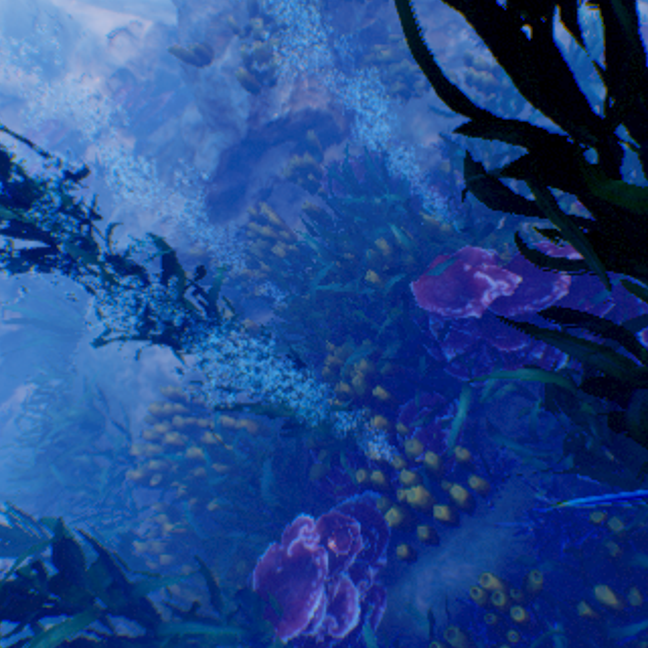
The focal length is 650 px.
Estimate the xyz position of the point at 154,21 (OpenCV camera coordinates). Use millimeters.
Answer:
(-3613, -6526, 13560)

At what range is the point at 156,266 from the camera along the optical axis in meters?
10.6

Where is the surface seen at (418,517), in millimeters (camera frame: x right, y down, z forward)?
(976, 1957, 6792)

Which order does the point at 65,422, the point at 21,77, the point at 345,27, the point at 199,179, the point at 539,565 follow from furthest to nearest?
the point at 21,77, the point at 65,422, the point at 199,179, the point at 345,27, the point at 539,565

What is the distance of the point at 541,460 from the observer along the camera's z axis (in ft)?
21.3

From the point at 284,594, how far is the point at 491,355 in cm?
304

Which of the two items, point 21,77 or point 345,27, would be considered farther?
point 21,77

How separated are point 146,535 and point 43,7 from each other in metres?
11.8

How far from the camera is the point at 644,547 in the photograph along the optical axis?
5.91 m

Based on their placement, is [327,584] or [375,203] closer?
[327,584]

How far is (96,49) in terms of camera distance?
43.7ft

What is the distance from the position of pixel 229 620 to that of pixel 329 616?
101 centimetres

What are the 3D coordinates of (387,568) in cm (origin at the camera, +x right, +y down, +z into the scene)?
(65, 243, 671)

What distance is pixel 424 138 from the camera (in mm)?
9092

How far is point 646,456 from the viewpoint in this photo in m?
4.46

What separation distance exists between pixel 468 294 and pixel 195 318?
8.55ft

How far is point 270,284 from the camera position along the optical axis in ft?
30.6

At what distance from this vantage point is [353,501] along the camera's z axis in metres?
6.94

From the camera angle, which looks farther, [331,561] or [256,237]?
[256,237]

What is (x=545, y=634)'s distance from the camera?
18.2ft

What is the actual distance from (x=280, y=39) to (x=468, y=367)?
17.0 ft

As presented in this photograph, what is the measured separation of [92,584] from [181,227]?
585 centimetres

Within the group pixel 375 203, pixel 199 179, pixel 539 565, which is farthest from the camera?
pixel 199 179
